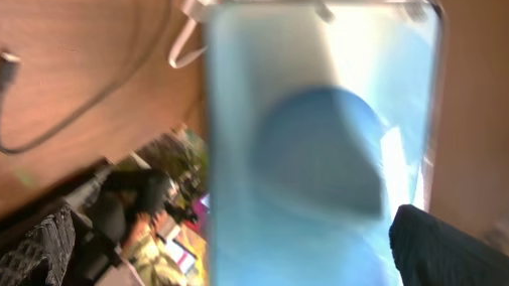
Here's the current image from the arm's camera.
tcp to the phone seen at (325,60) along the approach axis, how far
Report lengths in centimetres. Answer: Roughly 2.1 cm.
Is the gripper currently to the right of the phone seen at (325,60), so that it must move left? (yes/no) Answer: No.
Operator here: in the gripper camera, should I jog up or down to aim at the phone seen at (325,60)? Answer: Up.
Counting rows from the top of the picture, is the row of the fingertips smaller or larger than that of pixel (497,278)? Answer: Smaller.
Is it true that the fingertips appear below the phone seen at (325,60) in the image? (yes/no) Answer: Yes.
